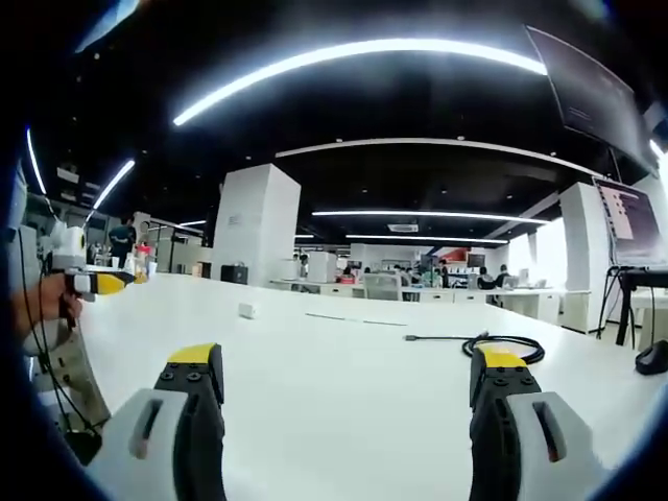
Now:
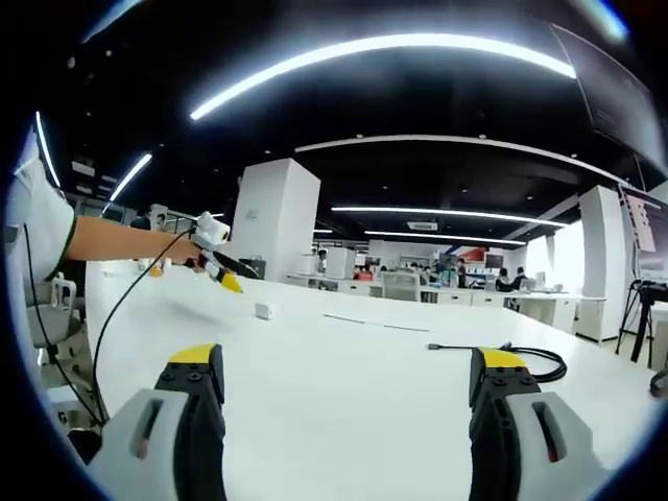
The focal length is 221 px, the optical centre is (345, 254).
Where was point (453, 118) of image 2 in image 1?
[432, 121]
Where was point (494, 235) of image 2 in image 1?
[475, 235]
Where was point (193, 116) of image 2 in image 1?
[178, 120]
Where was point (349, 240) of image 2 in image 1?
[330, 244]
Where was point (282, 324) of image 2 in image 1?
[265, 322]
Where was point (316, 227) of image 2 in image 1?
[298, 232]
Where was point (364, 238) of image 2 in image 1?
[346, 242]
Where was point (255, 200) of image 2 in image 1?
[236, 207]
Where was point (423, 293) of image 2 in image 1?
[404, 294]
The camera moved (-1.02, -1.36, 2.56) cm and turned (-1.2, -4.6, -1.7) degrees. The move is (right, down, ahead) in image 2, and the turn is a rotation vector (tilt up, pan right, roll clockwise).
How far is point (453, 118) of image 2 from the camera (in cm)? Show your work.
In image 1: (432, 121)
Lens distortion: too large to triangulate
Estimated depth ≈ 213.2 cm
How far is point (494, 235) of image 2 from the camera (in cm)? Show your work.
In image 1: (475, 235)
Lens distortion: too large to triangulate
Estimated depth ≈ 506.8 cm
